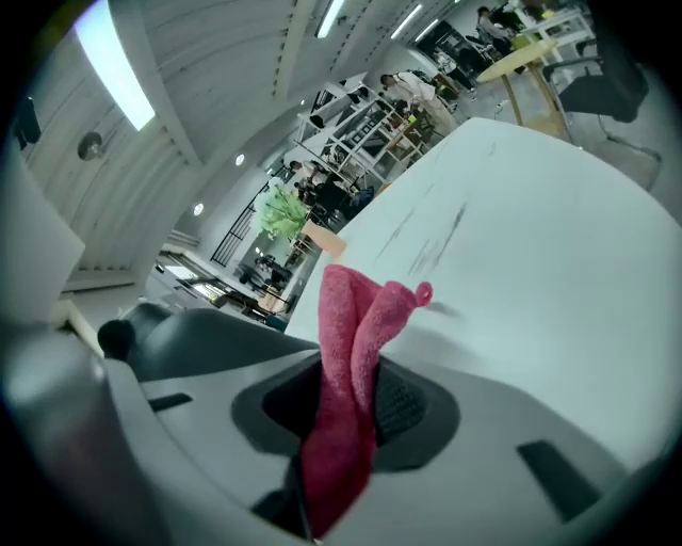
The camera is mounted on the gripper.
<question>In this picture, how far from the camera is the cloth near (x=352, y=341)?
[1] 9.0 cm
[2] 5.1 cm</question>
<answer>1</answer>
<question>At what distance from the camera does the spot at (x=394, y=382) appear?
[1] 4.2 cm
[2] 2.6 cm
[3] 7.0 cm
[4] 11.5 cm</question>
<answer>3</answer>
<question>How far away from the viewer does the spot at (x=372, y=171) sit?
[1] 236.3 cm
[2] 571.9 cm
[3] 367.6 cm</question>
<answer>1</answer>
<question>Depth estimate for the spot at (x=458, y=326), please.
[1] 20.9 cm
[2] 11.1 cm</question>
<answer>2</answer>
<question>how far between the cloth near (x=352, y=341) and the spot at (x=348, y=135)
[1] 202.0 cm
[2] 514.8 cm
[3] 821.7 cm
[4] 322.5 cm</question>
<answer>4</answer>
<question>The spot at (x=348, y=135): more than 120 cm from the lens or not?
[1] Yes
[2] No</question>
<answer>1</answer>
